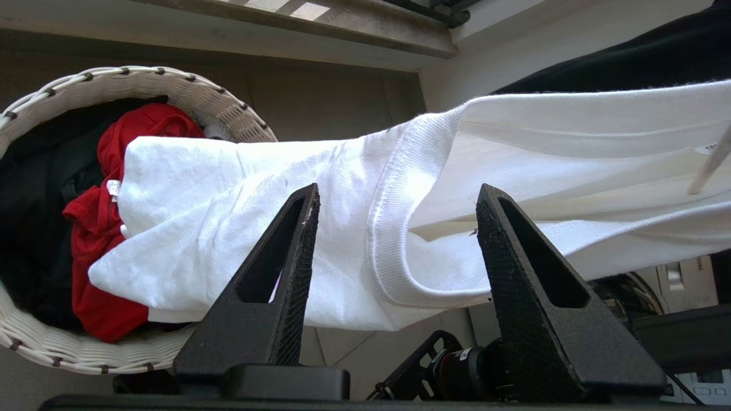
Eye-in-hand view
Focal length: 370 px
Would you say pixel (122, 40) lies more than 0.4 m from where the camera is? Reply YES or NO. YES
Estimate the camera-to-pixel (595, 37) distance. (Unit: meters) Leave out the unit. 1.04
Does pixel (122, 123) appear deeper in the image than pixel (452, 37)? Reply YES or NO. NO
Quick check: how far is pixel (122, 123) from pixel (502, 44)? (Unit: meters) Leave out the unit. 1.16
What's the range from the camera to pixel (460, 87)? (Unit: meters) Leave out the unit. 1.35
